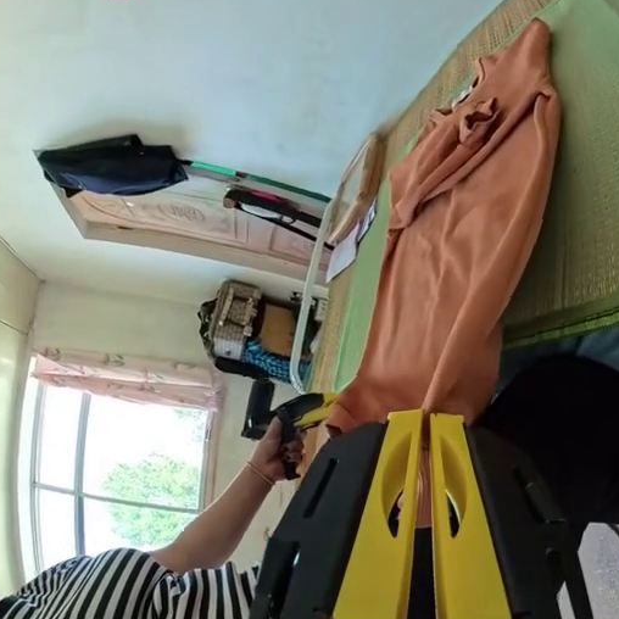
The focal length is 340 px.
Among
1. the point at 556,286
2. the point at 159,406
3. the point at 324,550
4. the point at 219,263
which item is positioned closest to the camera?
the point at 324,550

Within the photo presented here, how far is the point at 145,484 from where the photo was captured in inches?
118.33

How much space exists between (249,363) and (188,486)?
1.401 meters

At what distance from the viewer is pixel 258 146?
1.462m

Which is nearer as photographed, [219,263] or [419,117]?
[419,117]

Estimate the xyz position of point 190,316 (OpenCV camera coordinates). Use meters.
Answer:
(-1.120, 0.017, 3.283)

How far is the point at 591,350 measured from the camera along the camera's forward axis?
0.228 metres

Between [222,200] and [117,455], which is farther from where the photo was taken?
[117,455]

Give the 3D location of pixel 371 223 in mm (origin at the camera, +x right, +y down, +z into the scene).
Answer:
(179, -273, 1081)

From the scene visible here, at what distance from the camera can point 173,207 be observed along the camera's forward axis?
2.010m

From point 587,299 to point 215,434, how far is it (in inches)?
130.76

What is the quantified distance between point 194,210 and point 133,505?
2766 mm

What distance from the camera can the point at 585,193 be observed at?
0.872ft

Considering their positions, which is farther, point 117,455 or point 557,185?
point 117,455

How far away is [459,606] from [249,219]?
6.915 feet

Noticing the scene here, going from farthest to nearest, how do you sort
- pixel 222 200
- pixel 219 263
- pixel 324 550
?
pixel 219 263 > pixel 222 200 > pixel 324 550

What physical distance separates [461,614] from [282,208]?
174.0 centimetres

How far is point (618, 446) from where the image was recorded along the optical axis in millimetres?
194

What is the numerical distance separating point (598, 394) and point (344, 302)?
905mm

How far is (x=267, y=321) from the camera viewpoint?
284.0 cm

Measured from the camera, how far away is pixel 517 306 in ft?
1.036

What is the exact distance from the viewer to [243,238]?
229.6cm

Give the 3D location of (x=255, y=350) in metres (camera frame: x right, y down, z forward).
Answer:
(-0.434, 0.306, 2.772)
